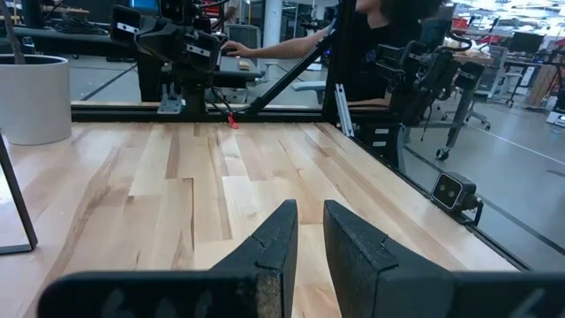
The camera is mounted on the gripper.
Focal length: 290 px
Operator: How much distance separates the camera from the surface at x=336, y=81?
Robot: 76.6 cm.
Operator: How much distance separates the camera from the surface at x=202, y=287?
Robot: 3.5 cm.
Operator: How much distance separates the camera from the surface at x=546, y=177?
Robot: 270.5 cm.
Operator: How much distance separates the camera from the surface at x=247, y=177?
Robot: 47.5 cm.
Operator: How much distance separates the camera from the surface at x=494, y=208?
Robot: 216.5 cm.
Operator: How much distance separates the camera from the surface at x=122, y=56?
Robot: 99.5 cm.
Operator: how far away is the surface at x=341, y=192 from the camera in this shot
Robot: Around 45.9 cm.
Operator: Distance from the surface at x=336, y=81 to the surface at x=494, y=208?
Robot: Just about 210.5 cm.
